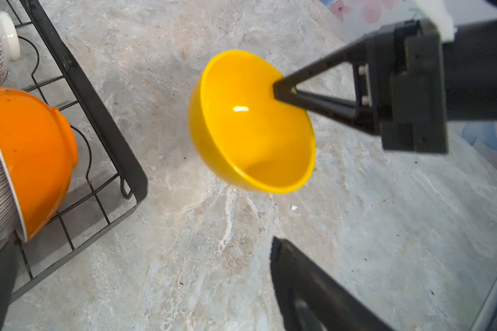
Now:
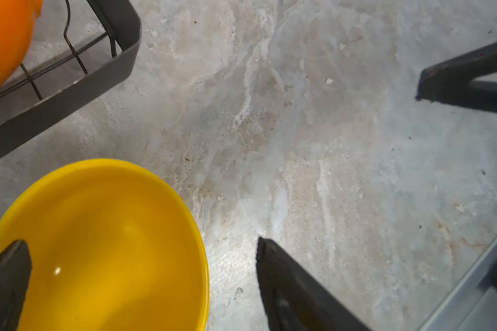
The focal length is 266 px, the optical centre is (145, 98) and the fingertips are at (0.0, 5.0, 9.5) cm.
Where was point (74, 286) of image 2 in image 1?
out of view
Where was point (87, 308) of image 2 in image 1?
out of view
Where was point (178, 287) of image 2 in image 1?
out of view
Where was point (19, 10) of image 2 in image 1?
[64, 173]
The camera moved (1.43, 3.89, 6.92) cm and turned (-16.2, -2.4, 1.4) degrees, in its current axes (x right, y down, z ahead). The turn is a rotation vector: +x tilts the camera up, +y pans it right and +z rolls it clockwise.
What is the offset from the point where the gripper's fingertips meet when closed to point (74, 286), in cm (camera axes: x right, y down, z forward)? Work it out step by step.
Same point in image 1: out of view, so can't triangulate
Depth by eye: about 16.0 cm
Right of the camera: about -4.3 cm
Down from the camera: about 10.6 cm
From the fingertips = (right, down, depth) - fingertips = (-4.3, 10.6, 16.0) - (0.0, 5.0, 9.5) = (-4.3, 5.6, 6.5) cm
Would the fingertips close on that exact spot? no
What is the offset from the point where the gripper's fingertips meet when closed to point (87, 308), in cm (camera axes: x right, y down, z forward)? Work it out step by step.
Same point in image 1: out of view, so can't triangulate
Depth by eye: about 16.0 cm
Right of the camera: about -3.5 cm
Down from the camera: about 11.8 cm
From the fingertips = (right, down, depth) - fingertips = (-3.5, 11.8, 16.0) - (0.0, 5.0, 9.5) = (-3.5, 6.8, 6.5) cm
Would the fingertips close on that exact spot? no
